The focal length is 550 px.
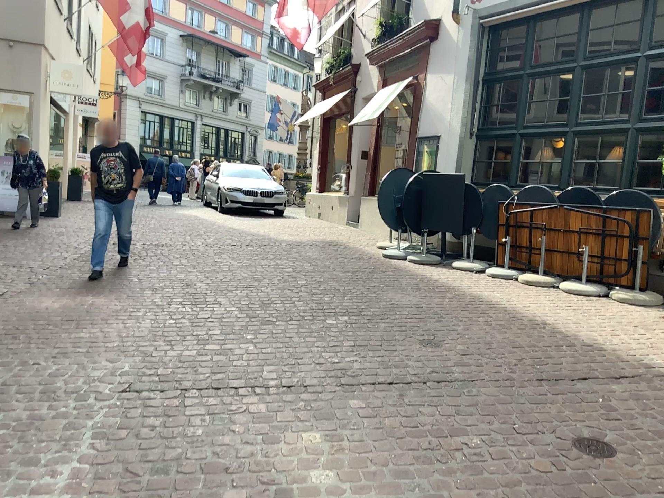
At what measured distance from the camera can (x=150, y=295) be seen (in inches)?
193

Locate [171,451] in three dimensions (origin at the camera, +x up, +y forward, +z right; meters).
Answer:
(-0.88, 2.40, -0.68)

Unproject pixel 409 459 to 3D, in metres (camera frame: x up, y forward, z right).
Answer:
(-0.91, 2.38, 0.36)

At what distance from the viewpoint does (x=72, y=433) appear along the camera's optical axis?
2521 millimetres

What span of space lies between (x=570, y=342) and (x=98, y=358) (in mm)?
3233

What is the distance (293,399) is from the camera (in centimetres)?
294

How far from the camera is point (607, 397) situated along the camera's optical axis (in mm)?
3074

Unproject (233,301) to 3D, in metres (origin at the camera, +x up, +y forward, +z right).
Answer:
(-0.45, 4.87, -0.82)

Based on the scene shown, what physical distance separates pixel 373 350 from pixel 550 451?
1.46 metres

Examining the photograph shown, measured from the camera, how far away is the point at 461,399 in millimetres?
2988

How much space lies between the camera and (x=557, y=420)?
9.10 ft

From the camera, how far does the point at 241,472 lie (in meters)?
2.26

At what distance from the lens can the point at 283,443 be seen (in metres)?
2.49

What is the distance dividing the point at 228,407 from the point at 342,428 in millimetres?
608

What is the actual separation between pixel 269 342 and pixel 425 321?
1339mm

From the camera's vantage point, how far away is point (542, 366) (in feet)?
11.6

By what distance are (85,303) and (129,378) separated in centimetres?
172
